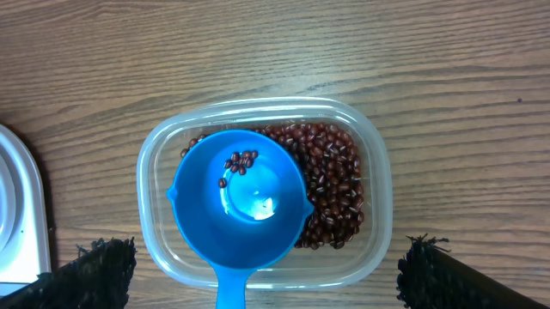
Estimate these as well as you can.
1. Am I to the right of the scoop, meaning I should slide left?
yes
2. lateral delta fingertips to the scale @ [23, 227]
Use inches. Positive means right.
-9.1
3. depth of the scoop
Use inches.
8.6
